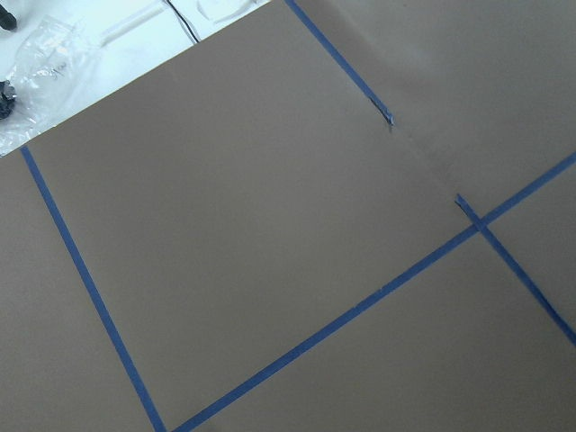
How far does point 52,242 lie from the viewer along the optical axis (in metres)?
0.488

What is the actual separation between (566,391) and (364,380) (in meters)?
0.198

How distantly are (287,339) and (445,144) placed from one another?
290 mm

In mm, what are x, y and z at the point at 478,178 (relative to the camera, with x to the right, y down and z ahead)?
(218, -46, 480)

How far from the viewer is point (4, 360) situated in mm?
451

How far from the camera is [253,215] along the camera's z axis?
0.483 meters

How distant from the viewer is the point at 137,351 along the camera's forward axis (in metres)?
0.446

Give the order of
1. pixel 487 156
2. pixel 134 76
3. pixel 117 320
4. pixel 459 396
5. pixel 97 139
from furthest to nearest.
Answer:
pixel 134 76, pixel 97 139, pixel 487 156, pixel 117 320, pixel 459 396

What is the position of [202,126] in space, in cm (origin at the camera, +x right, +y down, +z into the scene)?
(-10.6, -11.5, 52.1)

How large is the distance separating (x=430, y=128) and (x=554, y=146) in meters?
0.143

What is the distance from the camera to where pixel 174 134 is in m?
0.520

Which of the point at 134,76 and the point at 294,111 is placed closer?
the point at 294,111

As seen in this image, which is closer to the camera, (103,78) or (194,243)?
(194,243)

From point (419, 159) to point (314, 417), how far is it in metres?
0.305

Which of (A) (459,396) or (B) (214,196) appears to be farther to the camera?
(B) (214,196)

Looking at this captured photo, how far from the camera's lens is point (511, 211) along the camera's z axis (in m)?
0.466

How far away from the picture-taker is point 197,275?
466 mm

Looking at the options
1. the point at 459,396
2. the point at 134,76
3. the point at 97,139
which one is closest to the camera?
the point at 459,396

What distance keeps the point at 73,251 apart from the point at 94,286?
5.1cm

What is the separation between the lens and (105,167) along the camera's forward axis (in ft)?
1.680

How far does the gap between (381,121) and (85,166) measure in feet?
1.198

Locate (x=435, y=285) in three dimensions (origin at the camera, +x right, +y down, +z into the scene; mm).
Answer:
(157, 72, 448)

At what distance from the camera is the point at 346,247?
46.6 centimetres
